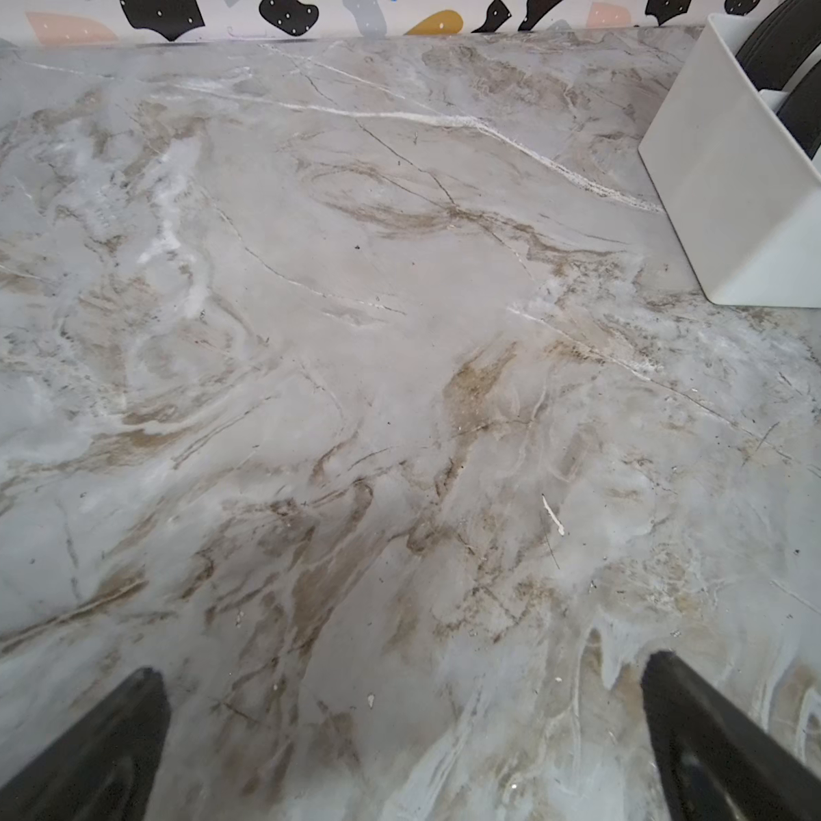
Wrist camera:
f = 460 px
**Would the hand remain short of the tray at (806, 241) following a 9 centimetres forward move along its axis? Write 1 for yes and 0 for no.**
1

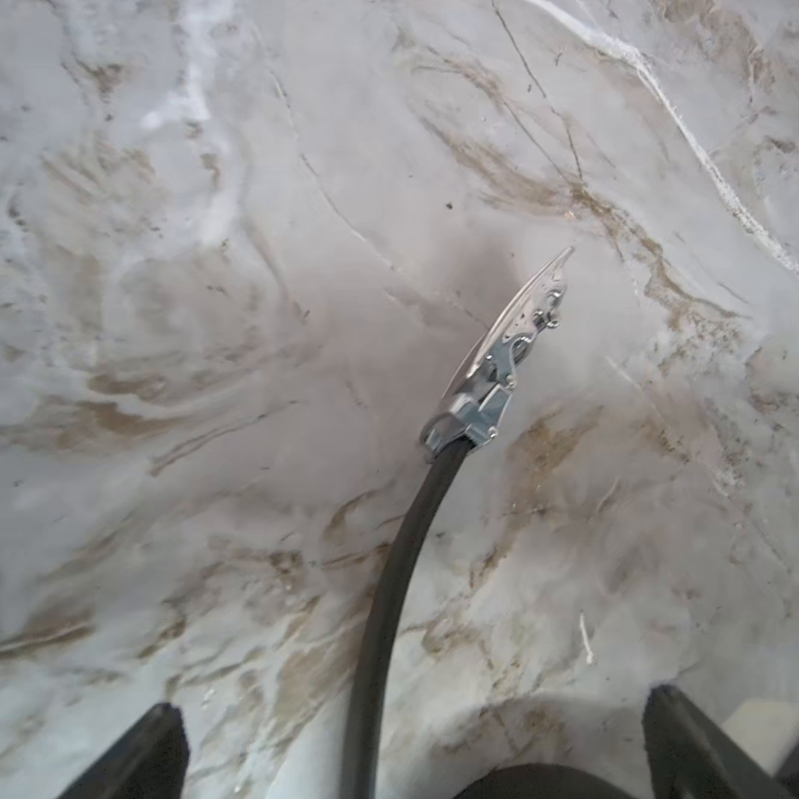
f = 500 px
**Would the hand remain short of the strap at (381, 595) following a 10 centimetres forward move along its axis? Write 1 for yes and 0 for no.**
0

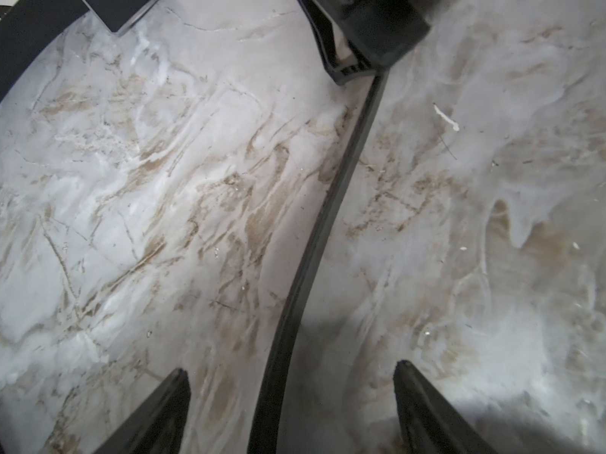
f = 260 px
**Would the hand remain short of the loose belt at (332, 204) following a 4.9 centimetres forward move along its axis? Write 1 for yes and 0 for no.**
1

